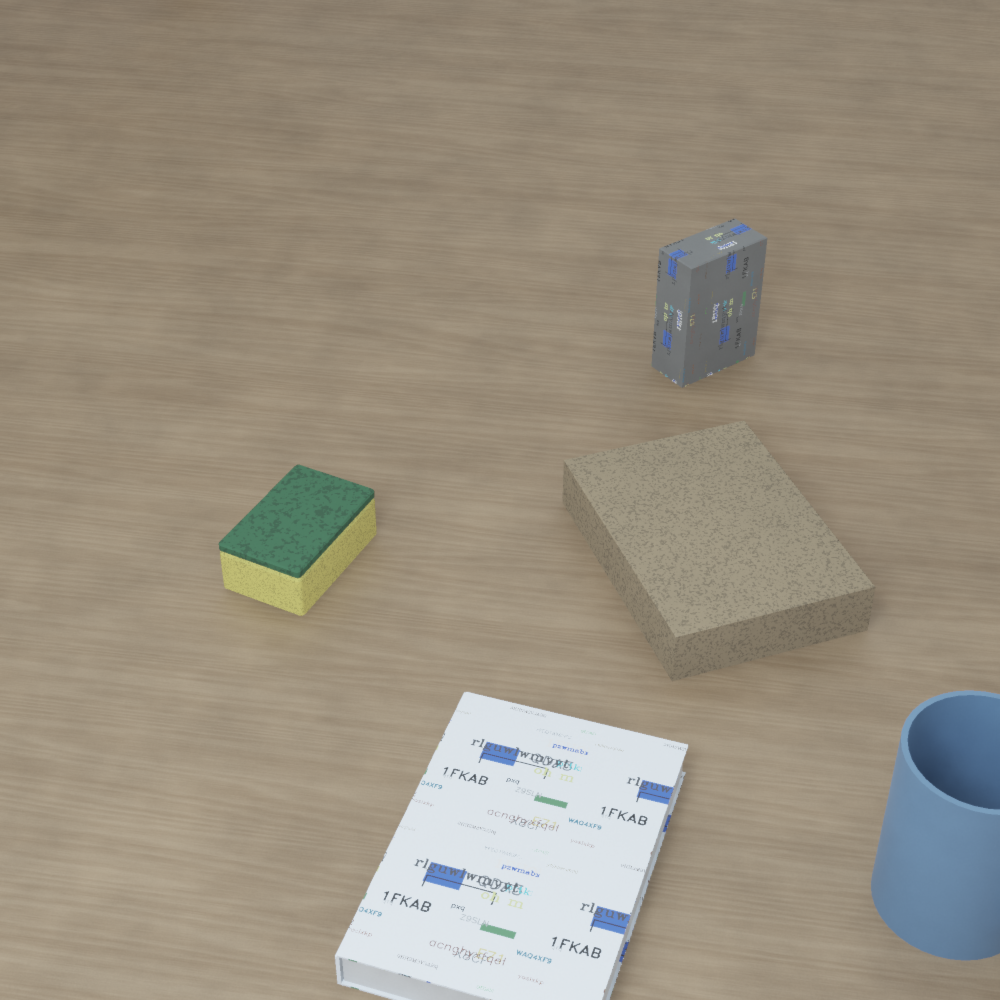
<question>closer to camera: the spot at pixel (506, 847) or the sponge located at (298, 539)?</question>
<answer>The nearer one is the spot at pixel (506, 847).</answer>
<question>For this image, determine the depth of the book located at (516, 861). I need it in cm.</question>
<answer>Roughly 84.6 centimetres from the viewpoint.</answer>
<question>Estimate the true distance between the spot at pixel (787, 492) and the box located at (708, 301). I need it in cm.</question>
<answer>Approximately 17.3 centimetres.</answer>
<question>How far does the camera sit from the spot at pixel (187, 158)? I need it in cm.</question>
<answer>Close to 144.8 centimetres.</answer>
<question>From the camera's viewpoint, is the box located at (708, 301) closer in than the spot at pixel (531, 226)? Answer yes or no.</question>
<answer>yes</answer>
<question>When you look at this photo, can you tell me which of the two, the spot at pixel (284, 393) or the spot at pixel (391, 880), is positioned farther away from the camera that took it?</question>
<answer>That's the spot at pixel (284, 393).</answer>
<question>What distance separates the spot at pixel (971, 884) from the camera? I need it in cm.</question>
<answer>About 79.3 centimetres.</answer>
